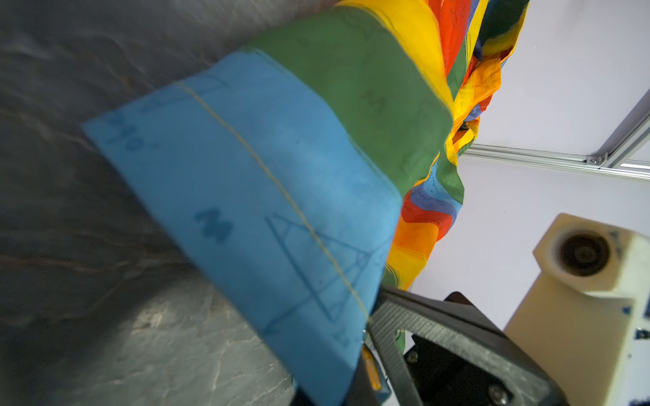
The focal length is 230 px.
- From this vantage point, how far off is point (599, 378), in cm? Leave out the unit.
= 9.7
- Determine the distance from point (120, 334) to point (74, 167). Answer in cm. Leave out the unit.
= 4.9
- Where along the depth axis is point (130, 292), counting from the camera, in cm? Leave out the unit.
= 7.1
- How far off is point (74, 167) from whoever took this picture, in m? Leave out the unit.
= 0.056
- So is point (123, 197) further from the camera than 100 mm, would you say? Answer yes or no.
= no
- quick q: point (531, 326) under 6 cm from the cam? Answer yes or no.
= no
